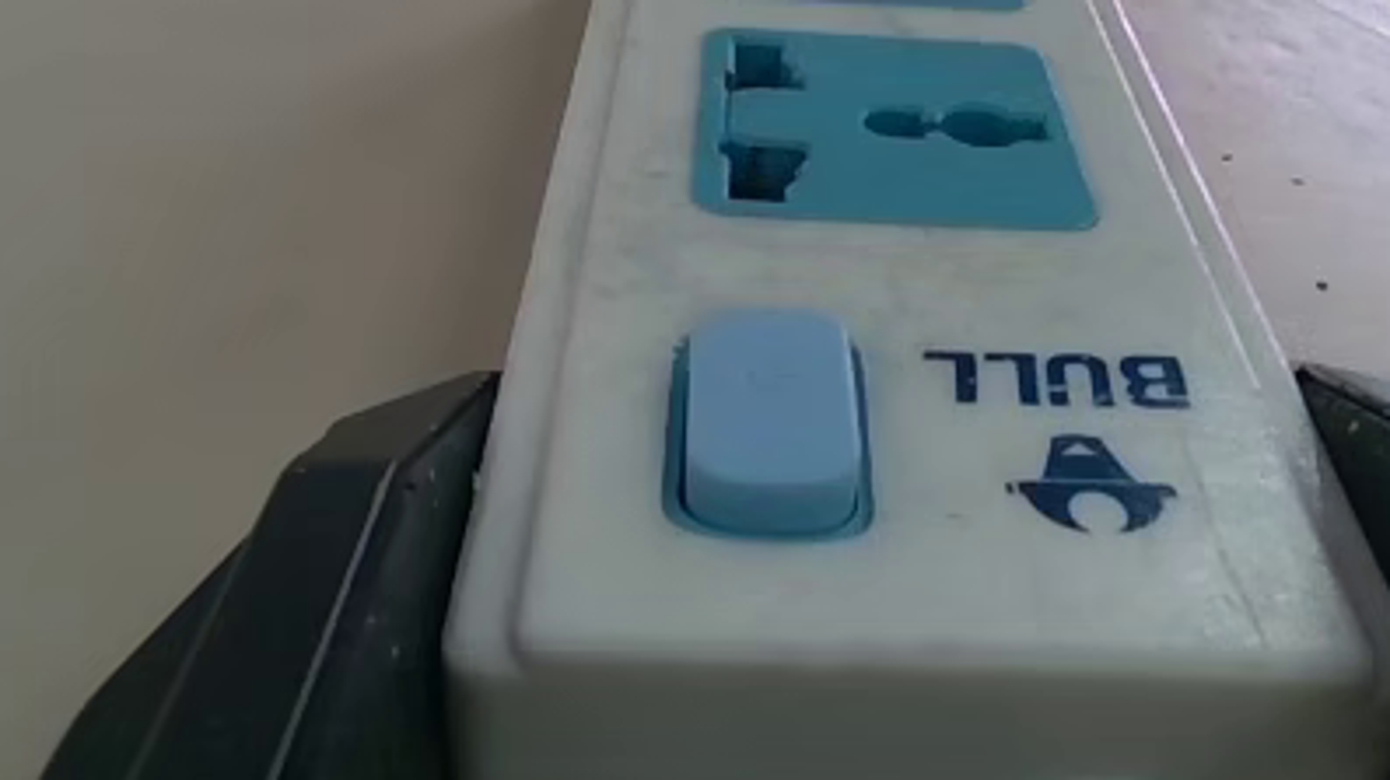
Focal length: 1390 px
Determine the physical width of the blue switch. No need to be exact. Something like 12 mm.
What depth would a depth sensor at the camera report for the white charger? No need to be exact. Roughly 82 mm.
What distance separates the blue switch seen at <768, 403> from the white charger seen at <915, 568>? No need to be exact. Around 14 mm.
